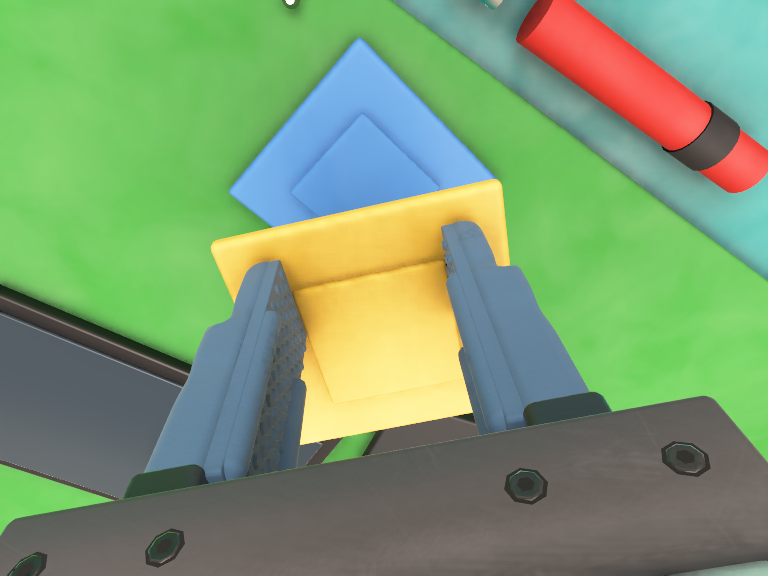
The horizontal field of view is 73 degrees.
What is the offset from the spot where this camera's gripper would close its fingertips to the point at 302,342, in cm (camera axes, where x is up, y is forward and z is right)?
(-1.8, 0.0, -2.0)

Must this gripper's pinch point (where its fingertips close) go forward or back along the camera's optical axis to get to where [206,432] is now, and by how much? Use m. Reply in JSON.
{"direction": "back", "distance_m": 0.063}

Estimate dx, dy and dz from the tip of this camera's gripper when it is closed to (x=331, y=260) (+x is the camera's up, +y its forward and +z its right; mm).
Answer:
(6, -4, -11)

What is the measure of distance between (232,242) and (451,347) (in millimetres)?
74

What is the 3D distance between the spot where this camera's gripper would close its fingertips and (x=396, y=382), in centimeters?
3.8

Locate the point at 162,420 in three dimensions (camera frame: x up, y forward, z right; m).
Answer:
(-0.073, 0.283, -0.121)

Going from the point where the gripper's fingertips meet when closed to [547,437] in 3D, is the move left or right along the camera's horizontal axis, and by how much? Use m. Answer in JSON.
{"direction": "right", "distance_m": 0.024}

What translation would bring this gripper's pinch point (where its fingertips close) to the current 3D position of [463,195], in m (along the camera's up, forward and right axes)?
(0.024, -0.013, 0.026)

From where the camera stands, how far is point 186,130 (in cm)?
21.4

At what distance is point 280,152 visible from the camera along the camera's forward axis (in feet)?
0.706

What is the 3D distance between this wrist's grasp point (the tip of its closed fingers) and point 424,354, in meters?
0.031

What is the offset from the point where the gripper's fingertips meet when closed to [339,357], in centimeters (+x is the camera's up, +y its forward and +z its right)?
(-2.4, 1.1, -1.0)

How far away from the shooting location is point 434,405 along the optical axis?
0.591ft

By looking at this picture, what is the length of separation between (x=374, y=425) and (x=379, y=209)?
0.082 metres

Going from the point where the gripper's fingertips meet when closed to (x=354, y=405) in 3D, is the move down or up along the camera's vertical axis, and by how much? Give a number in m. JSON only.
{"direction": "down", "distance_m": 0.042}

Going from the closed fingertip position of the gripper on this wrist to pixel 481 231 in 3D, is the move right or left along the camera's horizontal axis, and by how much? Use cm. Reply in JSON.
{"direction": "right", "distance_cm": 3.0}

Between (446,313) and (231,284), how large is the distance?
65 millimetres

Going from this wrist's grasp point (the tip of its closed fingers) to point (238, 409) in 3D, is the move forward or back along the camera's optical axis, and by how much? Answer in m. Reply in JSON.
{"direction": "back", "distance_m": 0.057}

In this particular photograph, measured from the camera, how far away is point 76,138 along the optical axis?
0.214m

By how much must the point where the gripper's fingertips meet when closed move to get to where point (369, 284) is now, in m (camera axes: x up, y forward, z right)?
(0.000, -0.003, 0.000)
